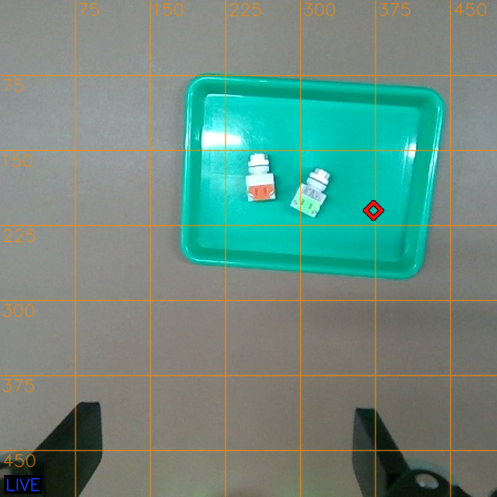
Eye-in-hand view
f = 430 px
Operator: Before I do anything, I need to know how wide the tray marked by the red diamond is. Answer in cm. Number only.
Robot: 33.6
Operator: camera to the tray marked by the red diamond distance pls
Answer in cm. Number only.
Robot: 60.5
